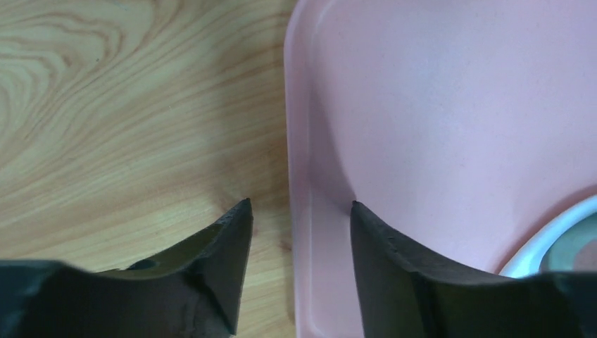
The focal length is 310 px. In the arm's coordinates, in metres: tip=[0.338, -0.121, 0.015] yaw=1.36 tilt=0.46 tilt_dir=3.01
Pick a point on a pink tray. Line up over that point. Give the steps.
Pink tray: at (442, 88)
Going straight down, the gripper lands at: (301, 204)
Gap right in the image ≈ 0.058 m
Gap up in the image ≈ 0.058 m
Image right, in the arm's axes = (cos(yaw), sin(yaw)) = (cos(1.36), sin(1.36)) = (0.209, 0.978)
Image up, in the arm's axes = (-sin(yaw), cos(yaw)) = (-0.978, 0.209)
Move = gap right * image right + gap up * image up = 0.058 * (0.209, 0.978) + 0.058 * (-0.978, 0.209) = (-0.045, 0.069) m
New position = tip + move = (0.338, -0.121) + (-0.045, 0.069) = (0.293, -0.052) m
Length of the move = sqrt((-0.045)^2 + 0.069^2) = 0.082 m
Lined up already (within 0.02 m)? 0.082 >= 0.02, so no
